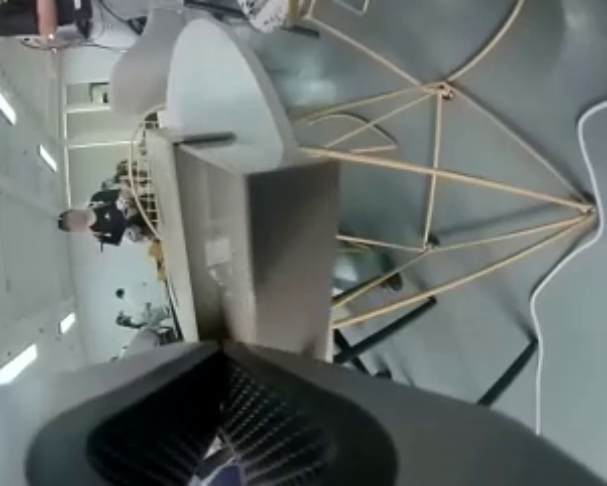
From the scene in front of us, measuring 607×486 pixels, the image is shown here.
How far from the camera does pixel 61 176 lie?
4.203 metres

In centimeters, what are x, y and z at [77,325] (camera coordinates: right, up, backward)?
(-380.5, -159.6, -434.5)

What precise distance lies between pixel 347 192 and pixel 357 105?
0.308 meters

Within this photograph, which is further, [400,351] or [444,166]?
[400,351]

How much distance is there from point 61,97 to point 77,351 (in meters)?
4.733

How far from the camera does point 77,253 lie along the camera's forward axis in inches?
173.72

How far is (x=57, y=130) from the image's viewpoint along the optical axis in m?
4.080

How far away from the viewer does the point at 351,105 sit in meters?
1.005

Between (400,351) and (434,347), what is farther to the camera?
(400,351)

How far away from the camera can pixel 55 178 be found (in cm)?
416.8

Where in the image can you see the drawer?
(263, 234)

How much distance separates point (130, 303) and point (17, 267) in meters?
1.826

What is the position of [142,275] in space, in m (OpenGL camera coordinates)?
(-2.661, -0.611, -4.643)

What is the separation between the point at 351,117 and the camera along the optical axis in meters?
1.020

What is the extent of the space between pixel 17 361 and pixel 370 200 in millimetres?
3541

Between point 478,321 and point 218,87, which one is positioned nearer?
point 218,87

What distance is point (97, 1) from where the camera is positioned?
2.638ft

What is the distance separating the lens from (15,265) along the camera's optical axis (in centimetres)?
292.2
